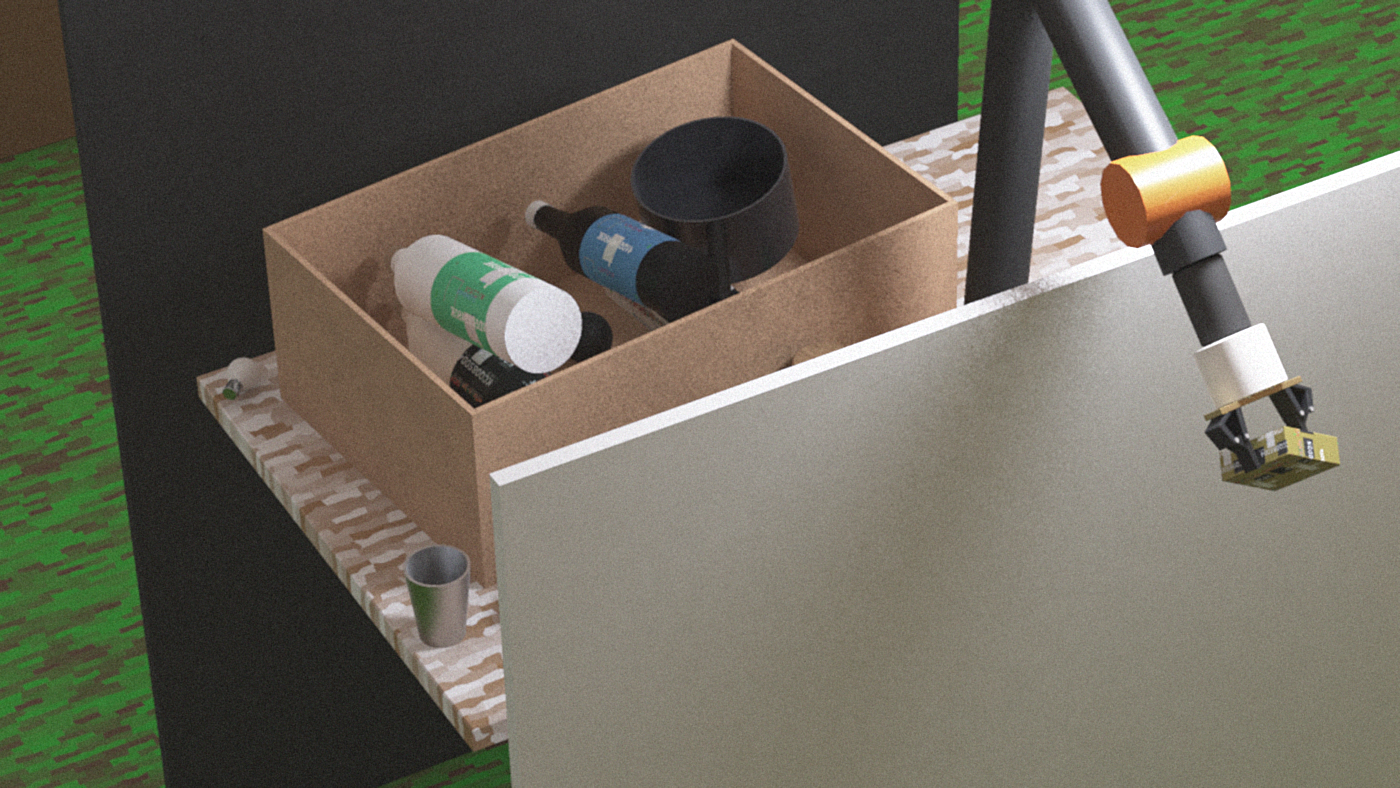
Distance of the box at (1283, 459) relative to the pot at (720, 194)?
About 99 cm.
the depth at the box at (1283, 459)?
About 386 cm.
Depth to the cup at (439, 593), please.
About 418 cm.
